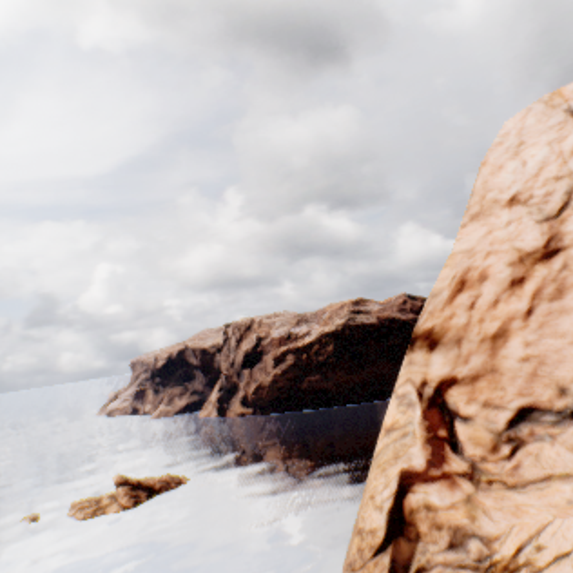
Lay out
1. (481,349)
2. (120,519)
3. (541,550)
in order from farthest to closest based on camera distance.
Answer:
(120,519)
(481,349)
(541,550)

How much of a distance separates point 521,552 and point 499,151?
28250mm

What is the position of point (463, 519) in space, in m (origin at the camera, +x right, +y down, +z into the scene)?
(8.70, 10.98, 29.02)

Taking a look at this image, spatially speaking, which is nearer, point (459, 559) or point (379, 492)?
point (459, 559)

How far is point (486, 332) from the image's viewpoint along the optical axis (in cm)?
3733

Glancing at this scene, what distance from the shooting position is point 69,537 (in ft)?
154

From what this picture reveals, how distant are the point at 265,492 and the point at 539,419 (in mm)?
24276

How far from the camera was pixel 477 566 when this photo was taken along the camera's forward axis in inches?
1073

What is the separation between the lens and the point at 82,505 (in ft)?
175

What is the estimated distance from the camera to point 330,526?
127 feet

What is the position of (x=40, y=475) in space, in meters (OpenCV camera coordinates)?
(-28.19, 21.40, 75.02)

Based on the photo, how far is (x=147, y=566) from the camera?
37842 mm

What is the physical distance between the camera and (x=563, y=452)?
105 ft

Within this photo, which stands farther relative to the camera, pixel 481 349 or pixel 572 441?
pixel 481 349

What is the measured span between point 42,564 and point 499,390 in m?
31.2

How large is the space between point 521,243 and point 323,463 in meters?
28.8

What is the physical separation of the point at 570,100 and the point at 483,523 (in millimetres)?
29913

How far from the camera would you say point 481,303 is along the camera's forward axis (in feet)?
125

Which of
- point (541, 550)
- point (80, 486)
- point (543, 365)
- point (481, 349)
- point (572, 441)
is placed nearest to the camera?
point (541, 550)

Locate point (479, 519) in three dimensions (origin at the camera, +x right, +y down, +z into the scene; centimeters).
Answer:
(951, 1101, 2902)

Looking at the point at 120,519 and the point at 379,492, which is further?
the point at 120,519

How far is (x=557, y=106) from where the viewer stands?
1606 inches

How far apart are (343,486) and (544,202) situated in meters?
26.3
